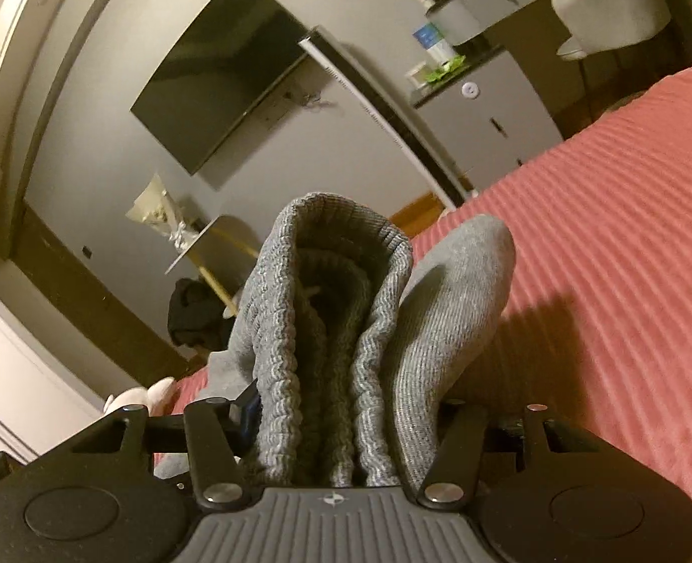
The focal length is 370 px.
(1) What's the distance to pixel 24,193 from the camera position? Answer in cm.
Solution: Maybe 221.5 cm.
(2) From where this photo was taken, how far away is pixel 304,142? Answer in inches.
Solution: 69.5 in from the camera.
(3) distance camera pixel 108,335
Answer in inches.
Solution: About 103.6 in.
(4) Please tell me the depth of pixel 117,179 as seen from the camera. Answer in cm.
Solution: It's 200.2 cm away.
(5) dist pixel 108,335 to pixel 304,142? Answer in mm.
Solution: I get 2229 mm.
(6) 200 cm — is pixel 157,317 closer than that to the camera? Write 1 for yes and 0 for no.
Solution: 0
